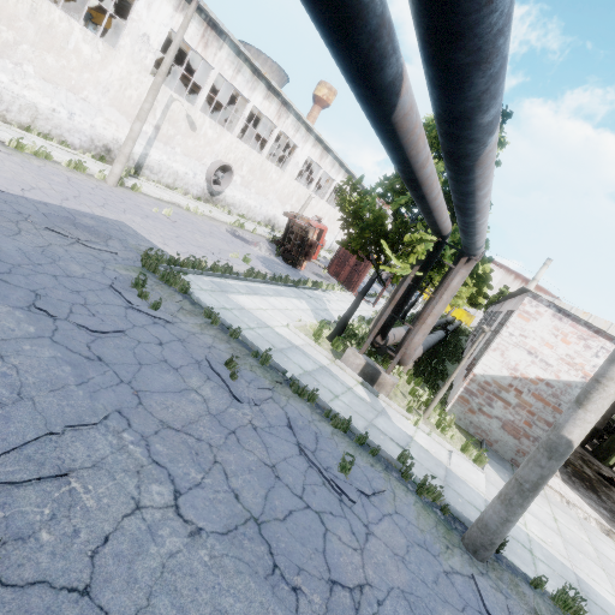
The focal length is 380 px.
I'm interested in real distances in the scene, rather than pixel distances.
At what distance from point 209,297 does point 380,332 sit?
5393 mm

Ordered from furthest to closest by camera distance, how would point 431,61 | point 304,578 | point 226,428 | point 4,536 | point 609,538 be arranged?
point 609,538 → point 226,428 → point 304,578 → point 4,536 → point 431,61

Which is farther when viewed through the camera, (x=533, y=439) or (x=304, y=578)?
(x=533, y=439)

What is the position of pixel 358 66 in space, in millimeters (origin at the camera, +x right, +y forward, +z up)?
(451, 3297, 2133)

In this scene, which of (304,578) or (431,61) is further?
(304,578)

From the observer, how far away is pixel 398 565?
18.2 ft

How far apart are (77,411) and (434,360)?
65.0 feet

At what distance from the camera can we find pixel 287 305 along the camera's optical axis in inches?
593

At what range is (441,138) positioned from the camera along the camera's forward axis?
12.3 ft

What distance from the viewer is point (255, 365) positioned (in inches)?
344

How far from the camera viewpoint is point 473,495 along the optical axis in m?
8.92

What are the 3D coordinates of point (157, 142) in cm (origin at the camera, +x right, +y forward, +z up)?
(-906, 2290, 1005)

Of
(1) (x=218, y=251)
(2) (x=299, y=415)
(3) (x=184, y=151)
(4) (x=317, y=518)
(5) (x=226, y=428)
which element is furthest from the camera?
(3) (x=184, y=151)

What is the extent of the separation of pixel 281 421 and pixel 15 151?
14.1 m

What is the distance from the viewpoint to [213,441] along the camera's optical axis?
18.8ft

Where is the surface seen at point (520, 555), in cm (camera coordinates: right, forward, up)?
(414, 766, -479)

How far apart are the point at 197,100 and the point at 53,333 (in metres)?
22.3

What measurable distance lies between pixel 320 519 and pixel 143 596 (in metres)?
2.63

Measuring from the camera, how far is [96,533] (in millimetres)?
3713

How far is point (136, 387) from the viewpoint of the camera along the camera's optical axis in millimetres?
5866

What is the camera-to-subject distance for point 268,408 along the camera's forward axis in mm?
7393

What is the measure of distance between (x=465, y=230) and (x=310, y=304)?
10511mm

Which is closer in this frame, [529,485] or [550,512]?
[529,485]
